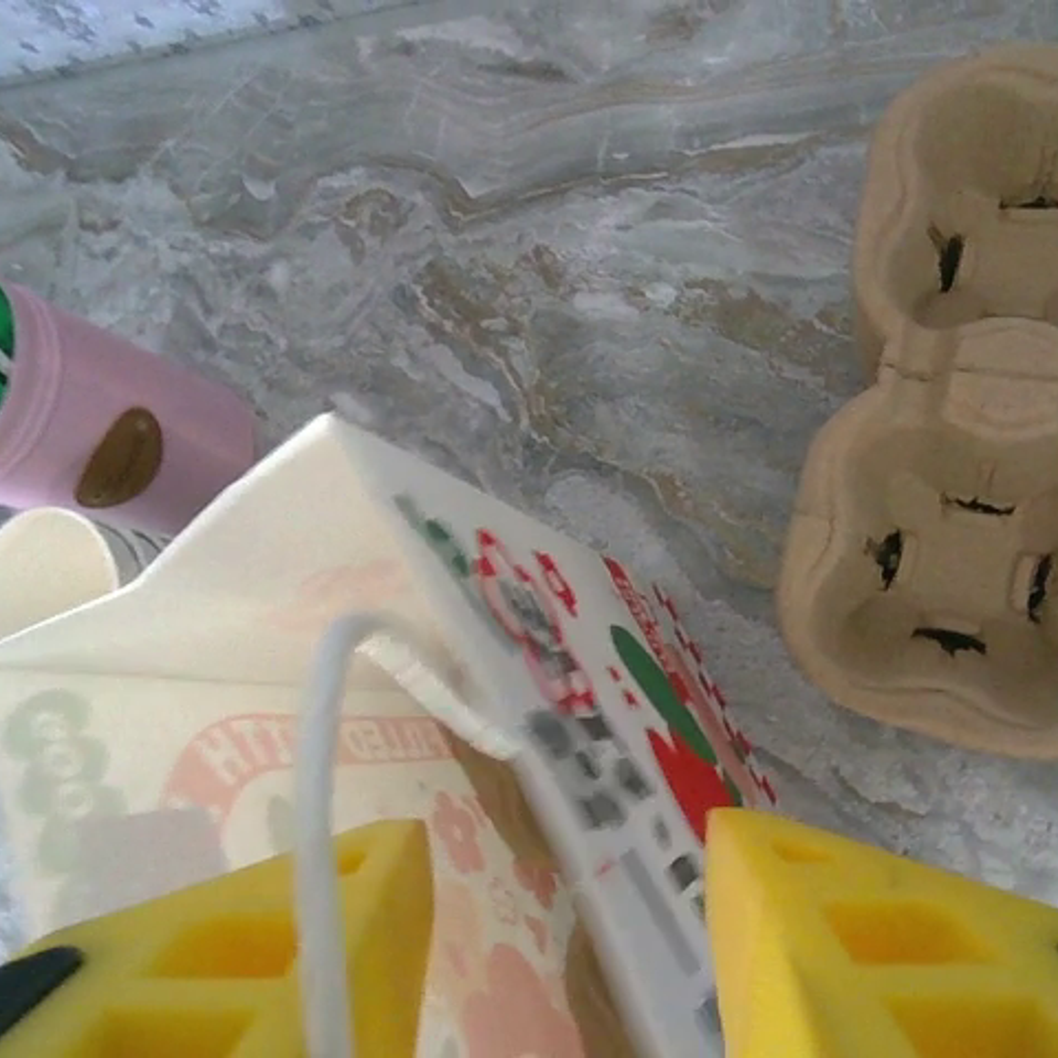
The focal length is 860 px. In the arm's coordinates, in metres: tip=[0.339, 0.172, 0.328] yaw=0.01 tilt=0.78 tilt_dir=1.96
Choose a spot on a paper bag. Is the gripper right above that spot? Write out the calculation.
Paper bag: at (133, 684)
Spot straight below the gripper: (819, 785)
Error right in the picture ≈ -0.133 m
Error up in the picture ≈ 0.030 m
Picture right, in the arm's axes = (cos(yaw), sin(yaw)) = (cos(0.01), sin(0.01)) = (1.000, 0.010)
Picture up, in the arm's axes = (-sin(yaw), cos(yaw)) = (-0.010, 1.000)
Move = error right * picture right + error up * picture up = -0.133 * (1.000, 0.010) + 0.030 * (-0.010, 1.000) = (-0.133, 0.029) m
Target = tip + move = (0.339, 0.172) + (-0.133, 0.029) = (0.206, 0.201) m
Length of the move = sqrt((-0.133)^2 + 0.029^2) = 0.136 m
Lined up (within 0.02 m)? 0.136 >= 0.02, so no
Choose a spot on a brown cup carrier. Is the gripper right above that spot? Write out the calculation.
Brown cup carrier: at (986, 578)
Spot straight below the gripper: (819, 785)
Error right in the picture ≈ 0.068 m
Error up in the picture ≈ 0.067 m
Picture right, in the arm's axes = (cos(yaw), sin(yaw)) = (cos(0.01), sin(0.01)) = (1.000, 0.010)
Picture up, in the arm's axes = (-sin(yaw), cos(yaw)) = (-0.010, 1.000)
Move = error right * picture right + error up * picture up = 0.068 * (1.000, 0.010) + 0.067 * (-0.010, 1.000) = (0.067, 0.068) m
Target = tip + move = (0.339, 0.172) + (0.067, 0.068) = (0.406, 0.240) m
Length of the move = sqrt(0.067^2 + 0.068^2) = 0.095 m
Lined up (within 0.02 m)? 0.095 >= 0.02, so no
